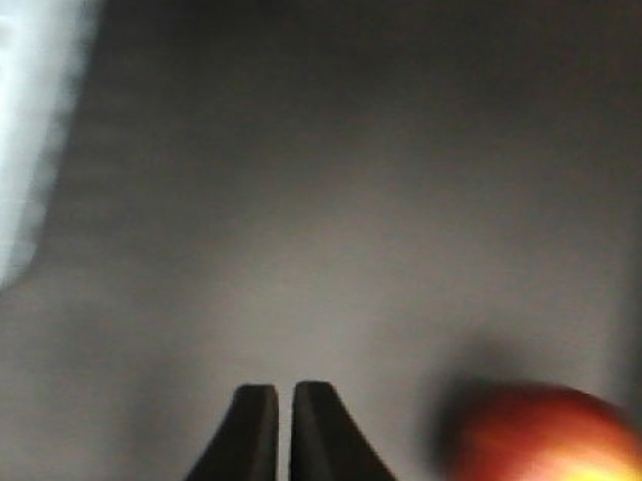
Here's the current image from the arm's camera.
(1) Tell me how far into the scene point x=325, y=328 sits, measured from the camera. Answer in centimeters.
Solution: 35.8 cm
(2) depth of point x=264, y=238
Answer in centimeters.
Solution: 35.5 cm
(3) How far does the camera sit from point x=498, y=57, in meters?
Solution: 0.377 m
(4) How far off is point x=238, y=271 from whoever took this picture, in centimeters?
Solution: 35.2 cm
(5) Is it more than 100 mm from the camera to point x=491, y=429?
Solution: Yes
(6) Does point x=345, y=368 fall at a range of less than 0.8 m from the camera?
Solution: Yes
